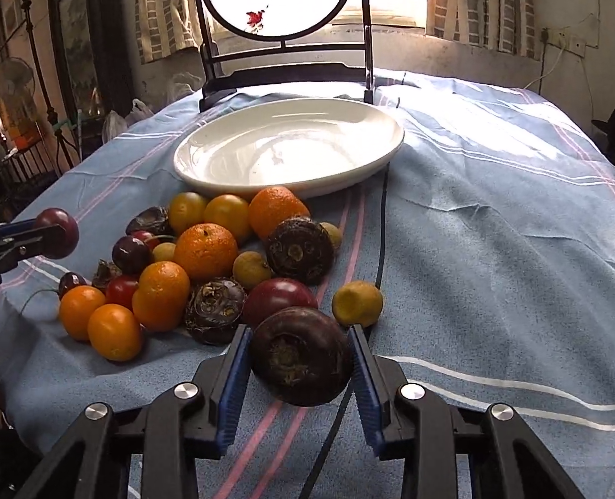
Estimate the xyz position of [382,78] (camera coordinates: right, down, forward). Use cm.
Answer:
(17.7, -39.9, 62.3)

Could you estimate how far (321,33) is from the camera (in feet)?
3.462

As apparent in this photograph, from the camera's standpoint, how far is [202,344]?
16.5 cm

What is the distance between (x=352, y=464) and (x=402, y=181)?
251mm

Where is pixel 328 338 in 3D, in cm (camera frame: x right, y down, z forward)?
(0.7, 3.0, 10.3)

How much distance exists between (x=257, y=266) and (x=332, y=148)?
0.205 meters

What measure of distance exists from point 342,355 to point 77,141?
83.75 inches

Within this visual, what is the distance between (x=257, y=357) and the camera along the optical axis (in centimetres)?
10.5

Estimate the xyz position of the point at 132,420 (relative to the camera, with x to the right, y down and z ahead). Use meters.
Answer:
(-0.048, 0.047, 0.064)

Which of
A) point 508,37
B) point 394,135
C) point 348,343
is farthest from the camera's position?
point 508,37

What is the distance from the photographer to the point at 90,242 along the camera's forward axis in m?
0.266

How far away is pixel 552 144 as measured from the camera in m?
0.348

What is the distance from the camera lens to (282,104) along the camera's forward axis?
41.9 centimetres

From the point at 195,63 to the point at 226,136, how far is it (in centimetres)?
123.0

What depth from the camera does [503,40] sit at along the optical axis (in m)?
0.719

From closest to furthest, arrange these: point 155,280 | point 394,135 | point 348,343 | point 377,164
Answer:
point 348,343, point 155,280, point 377,164, point 394,135

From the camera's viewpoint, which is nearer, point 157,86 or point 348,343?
point 348,343

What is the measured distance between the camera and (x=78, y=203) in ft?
1.108

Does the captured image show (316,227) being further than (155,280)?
Yes

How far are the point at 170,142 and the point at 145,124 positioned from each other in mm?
160

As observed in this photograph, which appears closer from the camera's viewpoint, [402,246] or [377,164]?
[402,246]

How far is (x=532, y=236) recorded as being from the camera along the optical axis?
0.690 ft

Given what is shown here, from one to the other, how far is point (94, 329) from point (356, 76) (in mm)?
600
